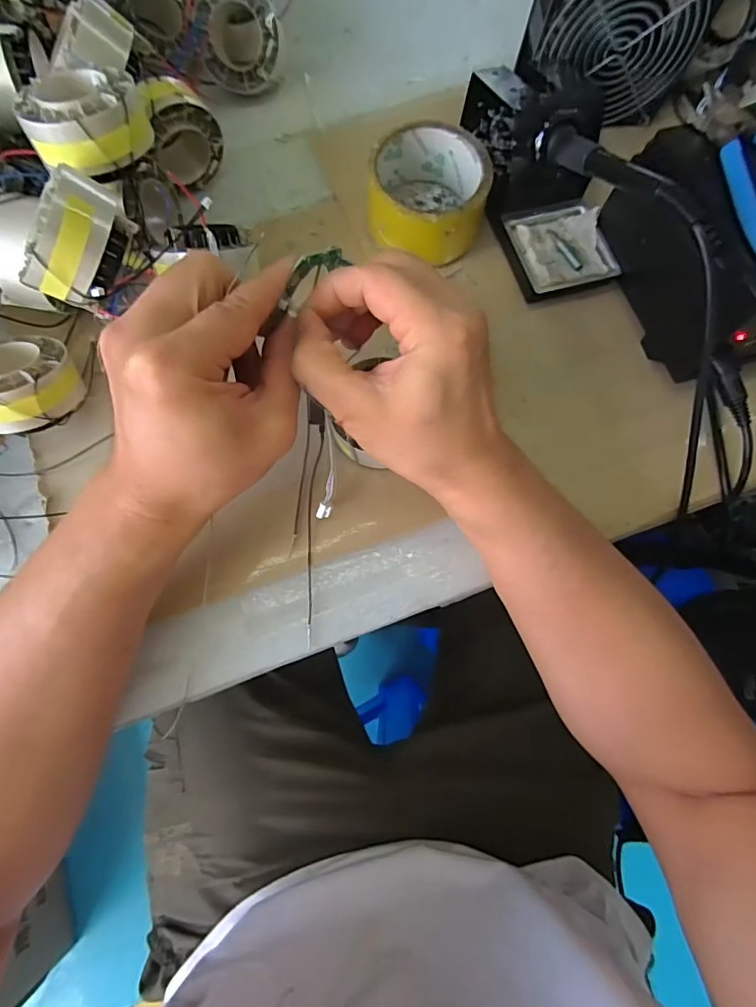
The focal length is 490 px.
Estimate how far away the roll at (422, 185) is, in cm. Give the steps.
Edges: (432, 121), (432, 265)
True size ≈ 10.5 cm
Apparent size = 265 - 121 = 144 px
Distance = focal length * true size / apparent size = 490 * 10.5 / 144 = 35.7 cm
